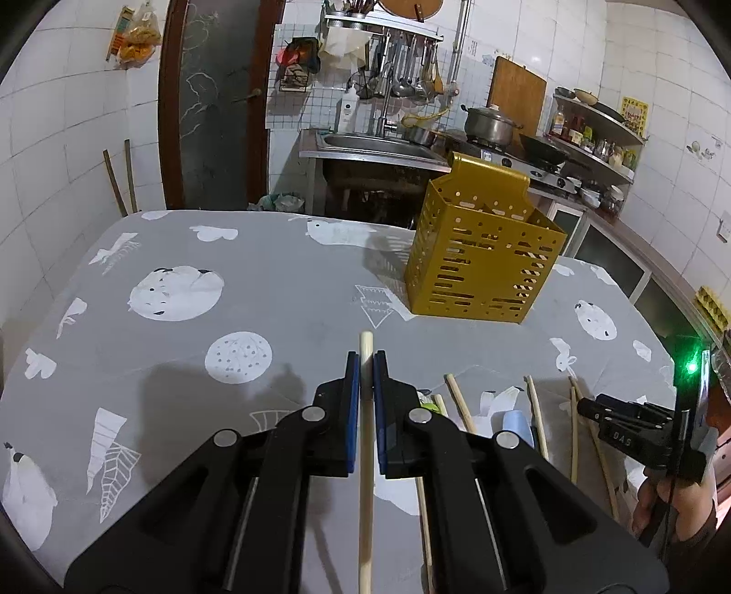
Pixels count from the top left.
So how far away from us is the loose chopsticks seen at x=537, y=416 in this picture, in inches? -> 8 in
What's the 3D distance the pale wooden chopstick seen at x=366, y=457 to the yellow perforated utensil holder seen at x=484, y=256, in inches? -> 9 in
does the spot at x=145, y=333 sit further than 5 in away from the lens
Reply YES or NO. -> YES
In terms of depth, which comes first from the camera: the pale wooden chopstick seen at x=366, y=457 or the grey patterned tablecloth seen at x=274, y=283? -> the pale wooden chopstick
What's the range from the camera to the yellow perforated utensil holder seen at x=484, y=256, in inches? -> 10 in
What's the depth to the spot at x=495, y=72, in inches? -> 45 in
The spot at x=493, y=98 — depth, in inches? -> 49 in
